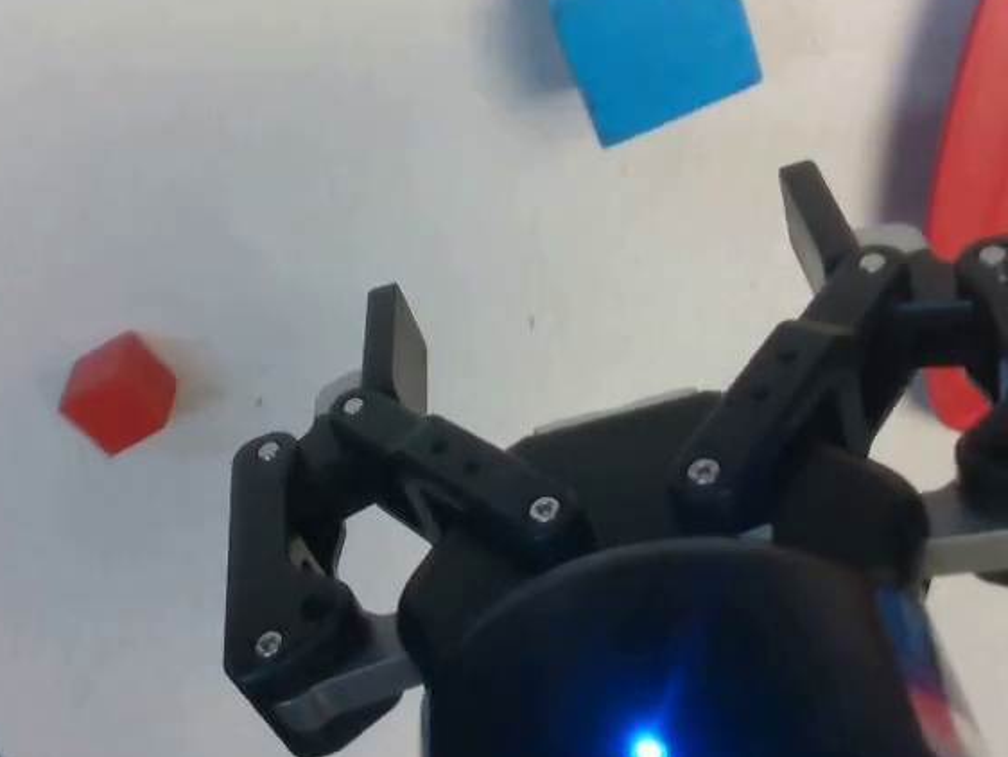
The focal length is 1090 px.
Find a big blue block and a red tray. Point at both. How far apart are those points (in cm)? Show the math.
Big blue block: at (650, 29), depth ≈ 30.2 cm
Red tray: at (969, 180), depth ≈ 36.2 cm
Offset across the image ≈ 12.0 cm
Depth offset = 36.2 − 30.2 = 6.0 cm
Total distance = √(offset across the image² + depth offset²) = √(12.0² + 6.0²) = 13.4 cm
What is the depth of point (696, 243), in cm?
40.7
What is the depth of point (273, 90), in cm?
36.5
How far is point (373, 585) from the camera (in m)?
0.51
